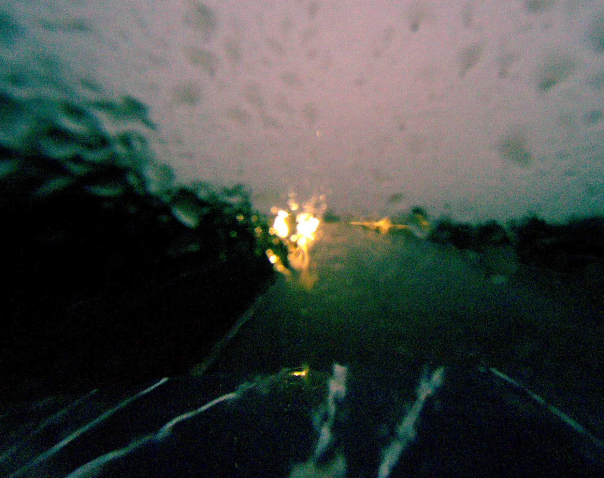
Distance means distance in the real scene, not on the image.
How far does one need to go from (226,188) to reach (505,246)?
25937 millimetres

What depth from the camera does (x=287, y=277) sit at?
868 cm

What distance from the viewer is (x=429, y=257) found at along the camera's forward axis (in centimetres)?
1057

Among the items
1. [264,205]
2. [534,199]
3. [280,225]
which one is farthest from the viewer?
[280,225]

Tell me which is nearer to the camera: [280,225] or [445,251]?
[445,251]

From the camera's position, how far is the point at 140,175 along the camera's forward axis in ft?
28.2

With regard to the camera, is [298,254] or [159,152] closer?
[159,152]

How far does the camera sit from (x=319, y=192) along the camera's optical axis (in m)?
3.05

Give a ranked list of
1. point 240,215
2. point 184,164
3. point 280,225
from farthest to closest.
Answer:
point 280,225, point 240,215, point 184,164

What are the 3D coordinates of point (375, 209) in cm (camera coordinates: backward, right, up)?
(-270, 70, 27)

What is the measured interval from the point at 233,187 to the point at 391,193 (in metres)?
28.4

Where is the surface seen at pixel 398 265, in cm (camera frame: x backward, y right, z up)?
(-923, 314, -85)

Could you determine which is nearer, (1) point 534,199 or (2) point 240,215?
(1) point 534,199

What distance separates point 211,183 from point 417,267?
9.60 meters

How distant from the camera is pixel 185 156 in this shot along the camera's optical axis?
1151cm

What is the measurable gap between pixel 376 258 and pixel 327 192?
8.54 meters

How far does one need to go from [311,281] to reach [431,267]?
3.76 meters

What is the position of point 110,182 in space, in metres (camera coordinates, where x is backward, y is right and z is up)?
(-6.88, -4.00, 1.22)

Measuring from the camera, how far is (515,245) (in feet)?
28.4

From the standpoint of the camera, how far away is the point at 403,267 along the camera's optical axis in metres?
8.86

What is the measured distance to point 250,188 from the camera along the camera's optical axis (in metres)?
32.4

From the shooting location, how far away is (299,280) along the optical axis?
7.78 metres

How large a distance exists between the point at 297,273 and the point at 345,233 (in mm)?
17205
